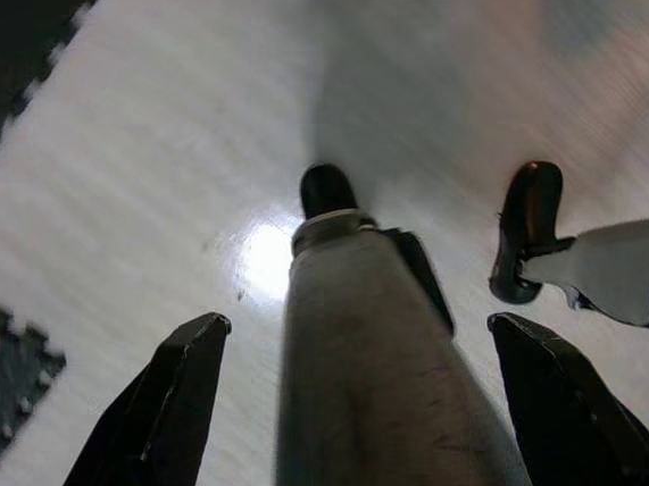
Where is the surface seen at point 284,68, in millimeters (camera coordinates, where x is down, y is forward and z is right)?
(-199, 529, -46)

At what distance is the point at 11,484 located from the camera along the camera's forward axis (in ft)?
2.112

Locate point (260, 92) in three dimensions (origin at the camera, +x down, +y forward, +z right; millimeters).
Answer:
(-173, 534, -74)

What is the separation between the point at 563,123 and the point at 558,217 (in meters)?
0.122

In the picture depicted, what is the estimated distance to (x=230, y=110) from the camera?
53.7 cm

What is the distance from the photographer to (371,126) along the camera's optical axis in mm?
560

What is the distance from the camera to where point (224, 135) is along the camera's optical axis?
1.783 feet

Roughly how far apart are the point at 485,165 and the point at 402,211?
120 mm

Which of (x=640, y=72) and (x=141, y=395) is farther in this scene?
(x=640, y=72)

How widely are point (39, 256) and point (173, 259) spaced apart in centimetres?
16.0

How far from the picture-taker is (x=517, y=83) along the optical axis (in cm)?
55.3

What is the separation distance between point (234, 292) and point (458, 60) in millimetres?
393

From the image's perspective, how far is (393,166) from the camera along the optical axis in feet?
1.888

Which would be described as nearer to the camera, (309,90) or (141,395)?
(141,395)

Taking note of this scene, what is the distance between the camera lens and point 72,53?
1.656ft

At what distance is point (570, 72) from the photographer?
0.552 m

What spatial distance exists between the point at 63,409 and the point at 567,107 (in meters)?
0.762

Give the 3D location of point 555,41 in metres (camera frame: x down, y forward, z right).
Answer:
(-0.237, 0.542, 0.271)

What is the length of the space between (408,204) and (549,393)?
510 millimetres

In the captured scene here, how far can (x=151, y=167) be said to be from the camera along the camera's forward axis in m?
0.545

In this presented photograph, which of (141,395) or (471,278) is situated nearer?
(141,395)
